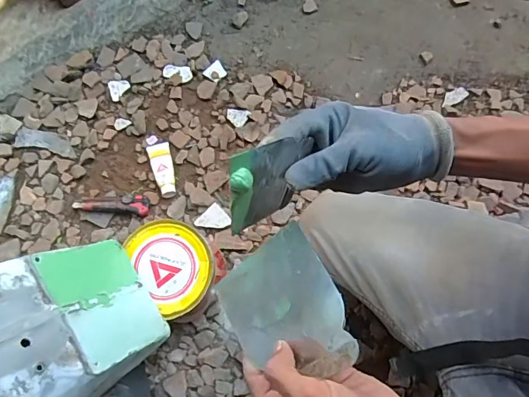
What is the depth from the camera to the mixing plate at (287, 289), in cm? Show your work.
Edge pixels: (255, 250), (329, 378)
True span parallel to the image plane ≈ 12.7 cm
Span in pixels = √((329 − 255)² + (378 − 250)²) = 148 px
Focal length ≈ 440 px
Depth = focal length × true span ÷ span in pixels = 440 × 12.7 ÷ 148 = 37.8 cm
